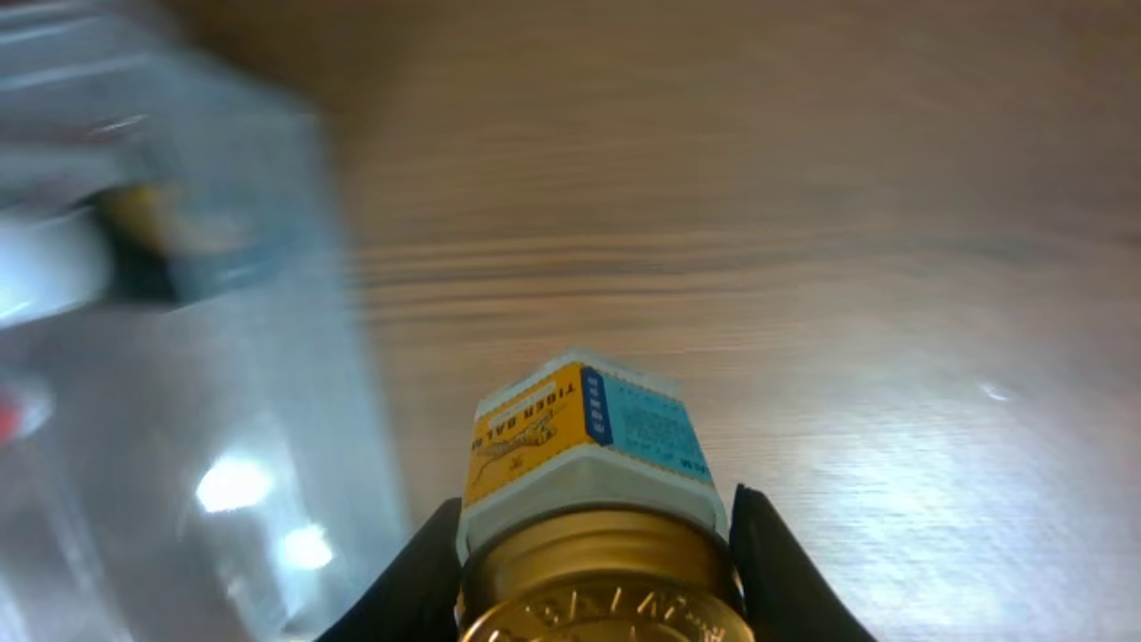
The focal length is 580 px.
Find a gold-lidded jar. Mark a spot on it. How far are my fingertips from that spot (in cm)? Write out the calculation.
Where the fingertips would meet: pixel (564, 531), depth ≈ 9.5 cm
Gold-lidded jar: pixel (603, 573), depth ≈ 6.7 cm
Forward = object depth − fingertip depth = 6.7 − 9.5 = -2.8 cm
Right of the fingertips ≈ 0.5 cm
Down from the fingertips ≈ -0.6 cm
Distance = √(forward² + right² + down²) = √((-2.8)² + 0.5² + (-0.6)²) = 2.9 cm
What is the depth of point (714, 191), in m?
0.252
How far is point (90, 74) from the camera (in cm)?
27.0
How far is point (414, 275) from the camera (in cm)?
27.6
